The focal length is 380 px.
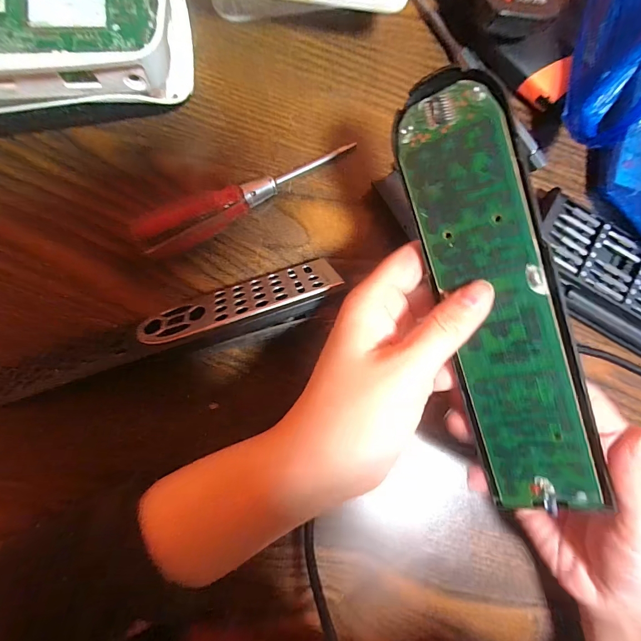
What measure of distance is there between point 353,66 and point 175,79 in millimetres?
110

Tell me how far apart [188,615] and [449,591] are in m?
0.16

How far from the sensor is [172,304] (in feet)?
0.71

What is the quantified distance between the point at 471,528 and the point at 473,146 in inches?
8.80

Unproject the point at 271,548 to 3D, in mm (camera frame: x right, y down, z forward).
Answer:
(-29, 136, 224)

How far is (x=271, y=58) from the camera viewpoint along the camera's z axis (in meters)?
0.24

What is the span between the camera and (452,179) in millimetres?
154

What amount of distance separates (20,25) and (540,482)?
330 mm

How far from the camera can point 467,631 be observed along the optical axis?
23.6 centimetres

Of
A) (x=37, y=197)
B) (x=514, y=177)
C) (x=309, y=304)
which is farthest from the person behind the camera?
(x=37, y=197)

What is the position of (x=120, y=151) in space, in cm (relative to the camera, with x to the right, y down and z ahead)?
(-11.9, -10.0, 22.3)

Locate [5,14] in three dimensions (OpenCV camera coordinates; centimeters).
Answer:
(-15.3, -14.9, 18.3)

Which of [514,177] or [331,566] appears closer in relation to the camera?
[514,177]

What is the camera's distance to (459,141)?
0.15 m

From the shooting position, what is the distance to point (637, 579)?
16.5 centimetres

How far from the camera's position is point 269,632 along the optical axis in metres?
0.21

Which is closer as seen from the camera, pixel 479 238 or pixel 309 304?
pixel 479 238

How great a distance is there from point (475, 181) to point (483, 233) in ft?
0.07

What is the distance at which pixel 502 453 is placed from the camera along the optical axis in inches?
6.91

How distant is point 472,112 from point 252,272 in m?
0.14

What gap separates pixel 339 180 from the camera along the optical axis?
0.781 feet

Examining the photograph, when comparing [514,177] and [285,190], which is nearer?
[514,177]

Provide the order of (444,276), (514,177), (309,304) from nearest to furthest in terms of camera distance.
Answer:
(514,177) < (444,276) < (309,304)
